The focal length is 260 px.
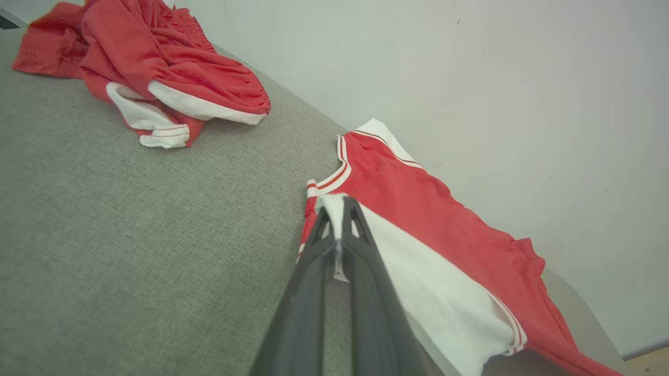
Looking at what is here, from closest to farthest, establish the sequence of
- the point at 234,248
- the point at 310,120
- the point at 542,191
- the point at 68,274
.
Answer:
the point at 68,274, the point at 234,248, the point at 310,120, the point at 542,191

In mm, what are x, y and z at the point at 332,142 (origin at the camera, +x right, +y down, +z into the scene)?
(-6, -80, 357)

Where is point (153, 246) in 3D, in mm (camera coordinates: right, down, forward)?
(-115, 29, 155)

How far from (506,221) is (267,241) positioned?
0.738m

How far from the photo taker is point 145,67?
184 millimetres

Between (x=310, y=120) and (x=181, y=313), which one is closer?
(x=181, y=313)

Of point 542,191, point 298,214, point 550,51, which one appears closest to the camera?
point 298,214

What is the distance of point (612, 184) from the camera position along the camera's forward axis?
60.2 centimetres

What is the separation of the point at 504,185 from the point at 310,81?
0.552 m

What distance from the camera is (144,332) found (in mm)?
129

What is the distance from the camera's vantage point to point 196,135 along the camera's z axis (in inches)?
8.58

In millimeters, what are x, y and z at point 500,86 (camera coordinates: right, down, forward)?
(351, -242, 526)

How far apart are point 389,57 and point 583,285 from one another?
950 millimetres

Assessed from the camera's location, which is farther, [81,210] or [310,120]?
[310,120]

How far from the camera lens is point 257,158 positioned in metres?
0.248

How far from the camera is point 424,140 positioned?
611 millimetres

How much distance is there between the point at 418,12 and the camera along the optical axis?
1.561 ft

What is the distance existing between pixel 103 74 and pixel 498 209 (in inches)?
31.99

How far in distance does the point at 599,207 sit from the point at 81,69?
1.015 meters

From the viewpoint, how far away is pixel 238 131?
25.9 centimetres

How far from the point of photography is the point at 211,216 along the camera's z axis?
0.605 ft

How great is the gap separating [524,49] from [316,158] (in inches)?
19.85
